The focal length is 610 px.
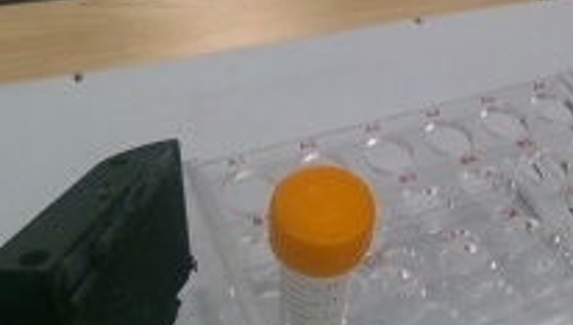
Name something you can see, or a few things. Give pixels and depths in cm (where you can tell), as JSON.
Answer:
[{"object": "clear rack", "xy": [471, 234]}, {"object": "seated tube", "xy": [321, 276], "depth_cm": 11.9}]

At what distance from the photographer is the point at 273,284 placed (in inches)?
6.48

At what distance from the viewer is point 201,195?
0.603 ft

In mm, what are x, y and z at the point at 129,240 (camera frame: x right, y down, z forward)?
(-19, 10, 79)

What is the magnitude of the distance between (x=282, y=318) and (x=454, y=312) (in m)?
0.05

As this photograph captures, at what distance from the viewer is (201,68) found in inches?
13.17

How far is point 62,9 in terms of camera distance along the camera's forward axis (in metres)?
0.40

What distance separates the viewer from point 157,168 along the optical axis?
0.09 metres

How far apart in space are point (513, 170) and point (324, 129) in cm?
12.6

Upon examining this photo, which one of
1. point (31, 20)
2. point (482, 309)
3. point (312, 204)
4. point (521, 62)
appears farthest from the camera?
point (31, 20)

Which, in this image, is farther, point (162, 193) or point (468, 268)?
point (468, 268)

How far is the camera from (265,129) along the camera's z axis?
305mm

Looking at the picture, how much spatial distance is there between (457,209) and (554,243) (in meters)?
0.03

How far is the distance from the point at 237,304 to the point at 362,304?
33mm

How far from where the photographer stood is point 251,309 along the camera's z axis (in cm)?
15.6

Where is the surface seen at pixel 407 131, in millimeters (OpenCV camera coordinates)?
(42, -11, 206)

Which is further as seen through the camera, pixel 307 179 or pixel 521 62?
pixel 521 62

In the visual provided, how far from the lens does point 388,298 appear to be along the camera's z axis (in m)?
0.16
